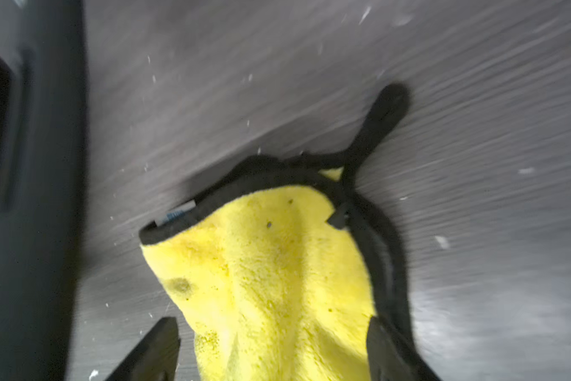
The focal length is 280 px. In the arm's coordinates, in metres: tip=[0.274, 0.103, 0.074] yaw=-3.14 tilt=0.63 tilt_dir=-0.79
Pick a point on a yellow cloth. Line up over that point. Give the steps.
Yellow cloth: pixel (264, 277)
Going straight down, the gripper lands at: (337, 276)
Gap right in the image ≈ -0.032 m
Gap up in the image ≈ -0.001 m
Image right, in the arm's axes = (cos(yaw), sin(yaw)) = (cos(-3.14), sin(-3.14)) = (-1.000, -0.002)
Image up, in the arm's axes = (-sin(yaw), cos(yaw)) = (0.002, -1.000)
Move = gap right * image right + gap up * image up = -0.032 * (-1.000, -0.002) + (-0.001) * (0.002, -1.000) = (0.032, 0.001) m
New position = tip + move = (0.274, 0.103) + (0.032, 0.001) = (0.306, 0.104) m
Distance to move = sqrt(0.032^2 + 0.001^2) = 0.032 m
Lined up before moving (within 0.02 m)? 0.032 >= 0.02, so no
